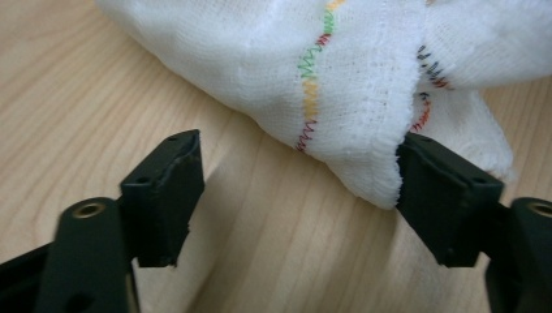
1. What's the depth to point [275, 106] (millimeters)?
Somewhere near 94 millimeters.
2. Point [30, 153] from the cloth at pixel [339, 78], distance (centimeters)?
They're about 11.9 centimeters apart.
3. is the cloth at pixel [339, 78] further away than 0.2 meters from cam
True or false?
False.
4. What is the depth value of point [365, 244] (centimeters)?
Roughly 9.7 centimeters.
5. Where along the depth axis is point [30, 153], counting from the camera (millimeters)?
Roughly 109 millimeters from the viewpoint.
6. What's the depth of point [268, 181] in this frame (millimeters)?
The depth is 106 millimeters.
